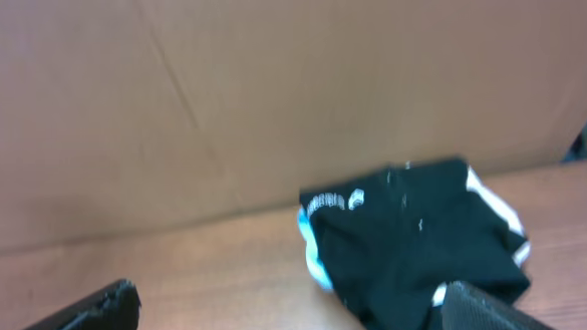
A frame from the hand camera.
What's the straight-line gap from fingertip to the black garment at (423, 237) in cm? A rough figure will do. Format: JSON

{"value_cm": 34}

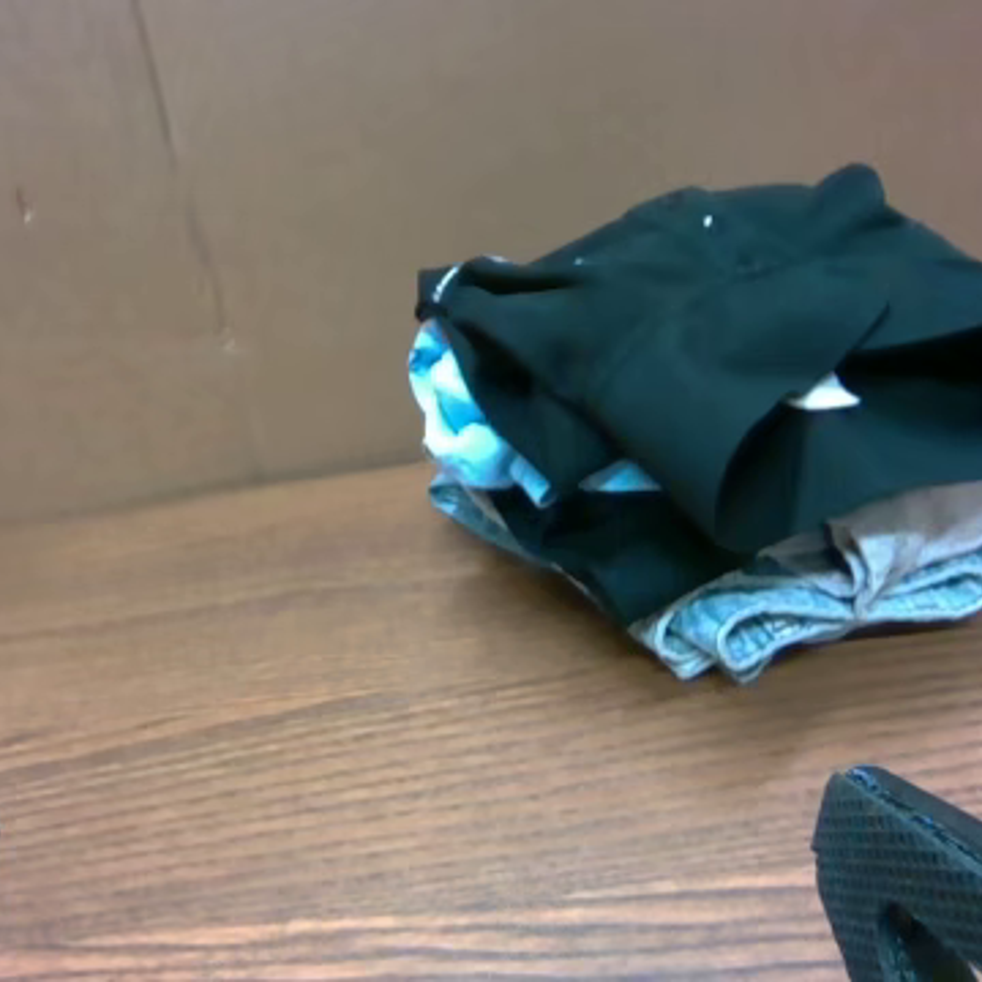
What's the straight-line gap from fingertip to the black garment at (636, 345) in cm? A rough figure will do. Format: JSON

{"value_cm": 26}

